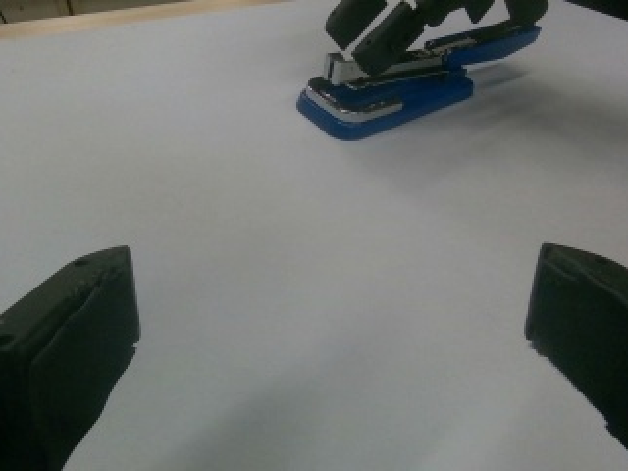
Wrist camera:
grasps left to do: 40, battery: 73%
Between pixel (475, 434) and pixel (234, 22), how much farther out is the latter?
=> 23.2 cm
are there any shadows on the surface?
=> yes, there are soft shadows on it.
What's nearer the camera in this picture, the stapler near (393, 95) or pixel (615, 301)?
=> pixel (615, 301)
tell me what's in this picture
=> a blue stapler sits open on a white surface with dark robot fingers over it, and two more dark gripper fingers stick in from the sides.
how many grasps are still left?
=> 40 grasps left
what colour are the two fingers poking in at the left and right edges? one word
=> black
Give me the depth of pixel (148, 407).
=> 13.8 cm
